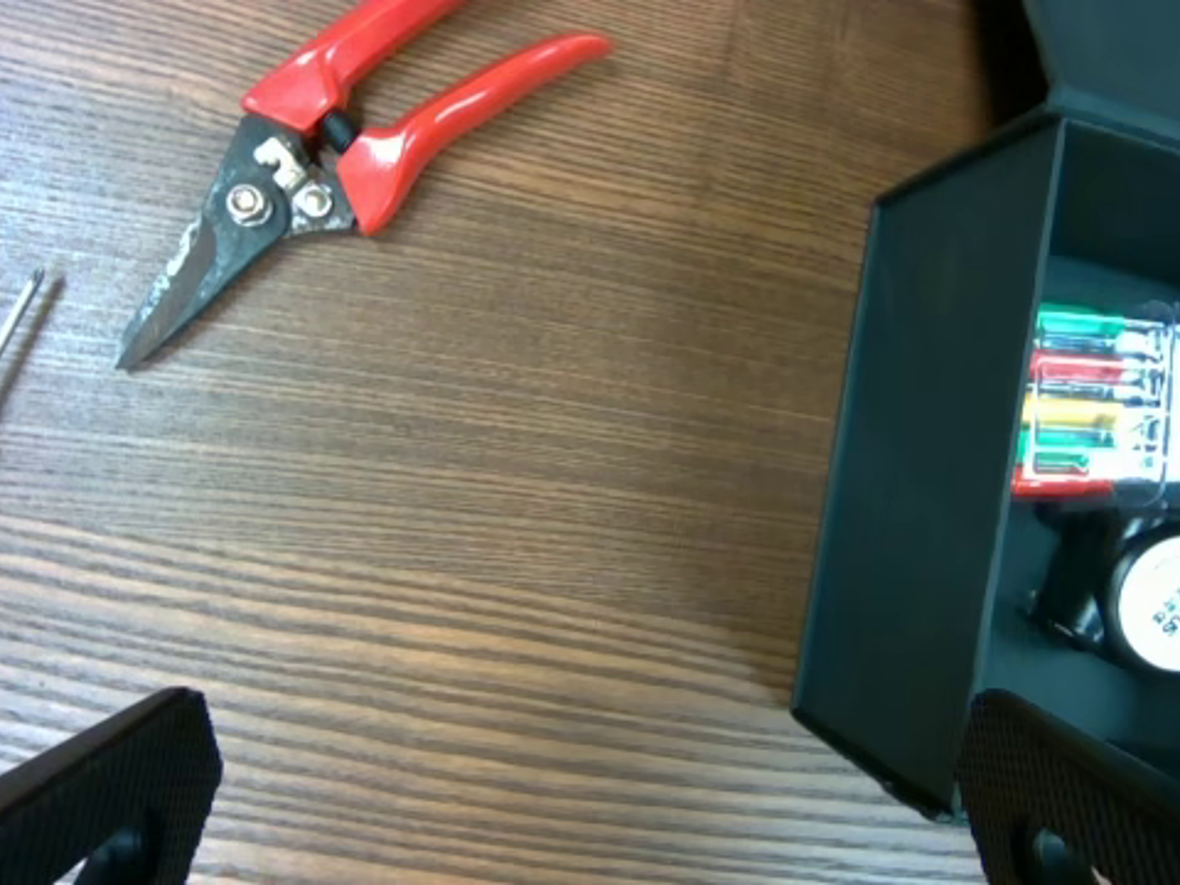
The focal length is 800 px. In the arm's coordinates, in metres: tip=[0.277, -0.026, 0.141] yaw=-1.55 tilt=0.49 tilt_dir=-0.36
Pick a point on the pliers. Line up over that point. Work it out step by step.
Pliers: at (279, 197)
Spot straight below the gripper: (490, 551)
Offset right in the image: about -0.062 m
Offset up in the image: about 0.103 m
Image right, in the arm's axes = (cos(yaw), sin(yaw)) = (cos(-1.55), sin(-1.55)) = (0.021, -1.000)
Image up, in the arm's axes = (-sin(yaw), cos(yaw)) = (1.000, 0.021)
Move = offset right * image right + offset up * image up = -0.062 * (0.021, -1.000) + 0.103 * (1.000, 0.021) = (0.102, 0.064) m
Goal = tip + move = (0.277, -0.026) + (0.102, 0.064) = (0.379, 0.038) m
Length of the move = sqrt(0.102^2 + 0.064^2) = 0.120 m
Lined up before the move (within 0.02 m)? 0.120 >= 0.02, so no
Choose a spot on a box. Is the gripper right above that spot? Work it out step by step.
Box: at (1178, 185)
Spot straight below the gripper: (490, 551)
Offset right in the image: about 0.186 m
Offset up in the image: about 0.109 m
Image right, in the arm's axes = (cos(yaw), sin(yaw)) = (cos(-1.55), sin(-1.55)) = (0.021, -1.000)
Image up, in the arm's axes = (-sin(yaw), cos(yaw)) = (1.000, 0.021)
Move = offset right * image right + offset up * image up = 0.186 * (0.021, -1.000) + 0.109 * (1.000, 0.021) = (0.113, -0.184) m
Goal = tip + move = (0.277, -0.026) + (0.113, -0.184) = (0.390, -0.210) m
Length of the move = sqrt(0.113^2 + (-0.184)^2) = 0.216 m
Lined up (within 0.02 m)? 0.216 >= 0.02, so no
